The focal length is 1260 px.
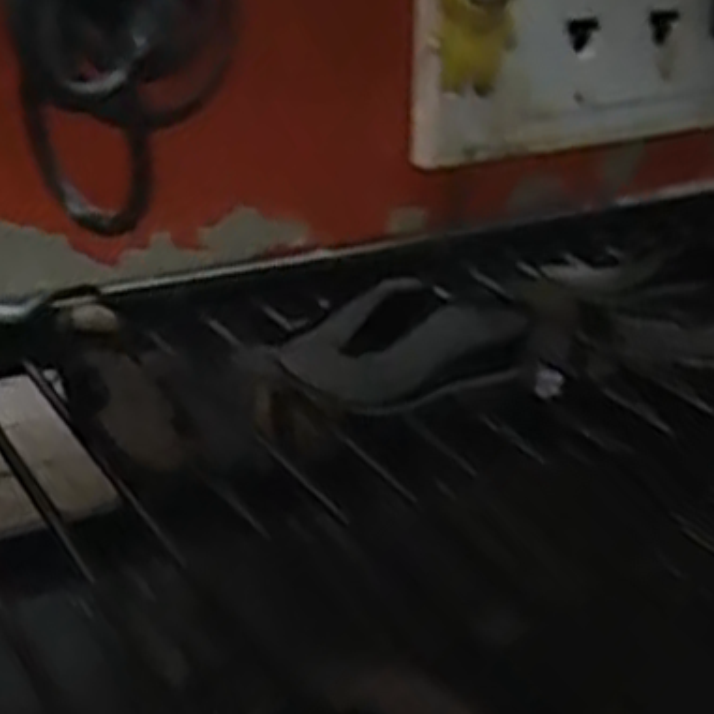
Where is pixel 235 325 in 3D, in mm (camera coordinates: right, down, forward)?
(-129, -33, 1353)

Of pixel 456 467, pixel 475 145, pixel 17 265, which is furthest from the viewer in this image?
pixel 456 467

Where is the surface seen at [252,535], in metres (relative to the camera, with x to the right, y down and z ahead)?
(-0.081, 0.138, 0.976)

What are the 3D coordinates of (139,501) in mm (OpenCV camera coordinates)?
(-173, 115, 1005)

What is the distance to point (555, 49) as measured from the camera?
284 mm

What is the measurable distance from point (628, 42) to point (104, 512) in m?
1.011

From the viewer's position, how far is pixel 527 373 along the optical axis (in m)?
1.151

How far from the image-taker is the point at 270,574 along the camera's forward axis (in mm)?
956

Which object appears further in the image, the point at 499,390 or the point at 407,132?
the point at 499,390

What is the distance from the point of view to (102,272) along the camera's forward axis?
10.32 inches

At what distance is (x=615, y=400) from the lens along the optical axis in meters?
1.229

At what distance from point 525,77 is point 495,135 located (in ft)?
0.045

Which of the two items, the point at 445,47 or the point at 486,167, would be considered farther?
the point at 486,167

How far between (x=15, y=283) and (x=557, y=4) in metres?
0.130

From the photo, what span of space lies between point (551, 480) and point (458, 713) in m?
0.492

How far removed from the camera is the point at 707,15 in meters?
0.301

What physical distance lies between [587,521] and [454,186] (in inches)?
36.22

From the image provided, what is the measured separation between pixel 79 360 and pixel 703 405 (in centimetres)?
59.4

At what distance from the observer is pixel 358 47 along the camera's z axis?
28.5 centimetres

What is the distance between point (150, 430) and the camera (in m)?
1.020

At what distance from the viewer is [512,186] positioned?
11.84 inches

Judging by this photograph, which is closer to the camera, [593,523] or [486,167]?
[486,167]

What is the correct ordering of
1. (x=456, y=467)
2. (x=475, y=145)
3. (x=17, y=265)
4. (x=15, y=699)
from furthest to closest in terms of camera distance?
(x=456, y=467)
(x=15, y=699)
(x=475, y=145)
(x=17, y=265)
